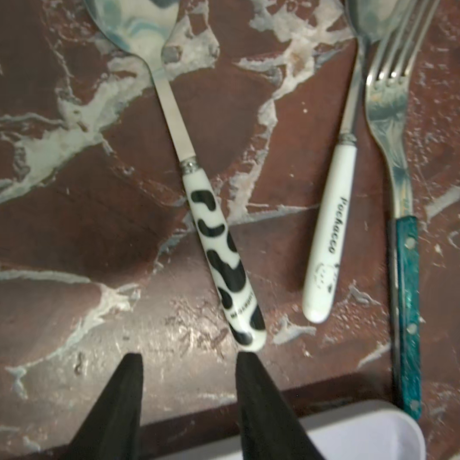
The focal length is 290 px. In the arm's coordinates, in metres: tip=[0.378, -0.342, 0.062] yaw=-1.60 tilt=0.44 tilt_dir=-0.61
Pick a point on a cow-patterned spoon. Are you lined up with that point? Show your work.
Cow-patterned spoon: at (217, 233)
Going straight down, the gripper lands at: (167, 306)
Gap right in the image ≈ 0.020 m
Gap up in the image ≈ 0.034 m
Image right, in the arm's axes = (cos(yaw), sin(yaw)) = (cos(-1.60), sin(-1.60)) = (-0.029, -1.000)
Image up, in the arm's axes = (-sin(yaw), cos(yaw)) = (1.000, -0.029)
Move = gap right · image right + gap up · image up = 0.020 · (-0.029, -1.000) + 0.034 · (1.000, -0.029) = (0.033, -0.021) m
Target = tip + move = (0.378, -0.342) + (0.033, -0.021) = (0.411, -0.363) m
Length of the move = √(0.033² + (-0.021)²) = 0.039 m
Lined up (within 0.02 m)? 0.039 ≥ 0.02, so no
